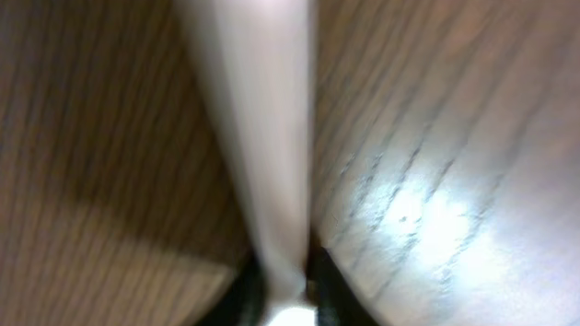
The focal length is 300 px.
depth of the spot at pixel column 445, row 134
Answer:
That's 81 mm.
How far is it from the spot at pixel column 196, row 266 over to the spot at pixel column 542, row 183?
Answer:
approx 108 mm
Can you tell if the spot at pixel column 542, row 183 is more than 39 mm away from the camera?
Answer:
yes
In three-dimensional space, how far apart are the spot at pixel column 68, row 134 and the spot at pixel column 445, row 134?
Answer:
Roughly 105 mm.
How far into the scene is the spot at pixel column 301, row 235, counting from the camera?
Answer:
About 92 mm.
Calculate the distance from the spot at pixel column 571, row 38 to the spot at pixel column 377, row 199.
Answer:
About 62 mm apart.
